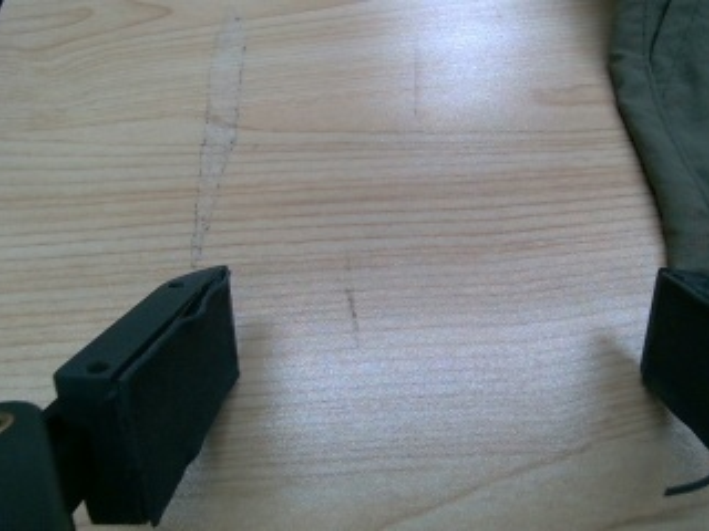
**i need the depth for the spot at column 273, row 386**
0.101 m

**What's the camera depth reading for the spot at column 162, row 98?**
0.143 m

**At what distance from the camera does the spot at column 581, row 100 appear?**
0.132 m

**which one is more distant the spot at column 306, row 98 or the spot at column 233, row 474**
The spot at column 306, row 98

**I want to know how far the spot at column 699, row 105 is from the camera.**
0.124 m

